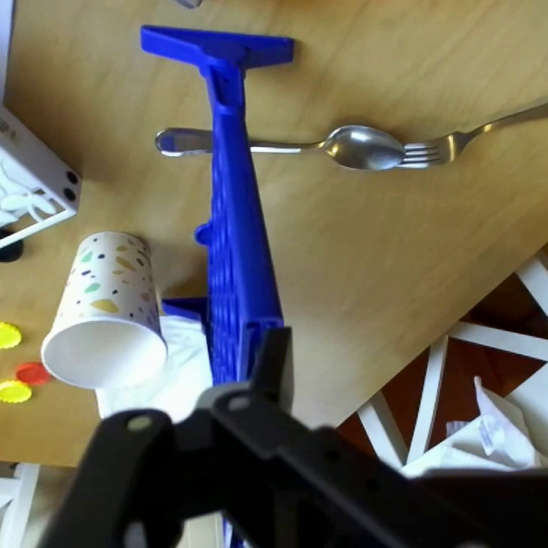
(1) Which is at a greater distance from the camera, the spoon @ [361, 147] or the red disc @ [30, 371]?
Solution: Probably the red disc.
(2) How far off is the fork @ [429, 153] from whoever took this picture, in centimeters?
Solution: Approximately 45.9 cm.
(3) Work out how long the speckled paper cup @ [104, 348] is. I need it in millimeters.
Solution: Roughly 124 mm at its longest.
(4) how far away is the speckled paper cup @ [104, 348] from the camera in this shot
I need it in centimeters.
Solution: It's 46.9 cm away.
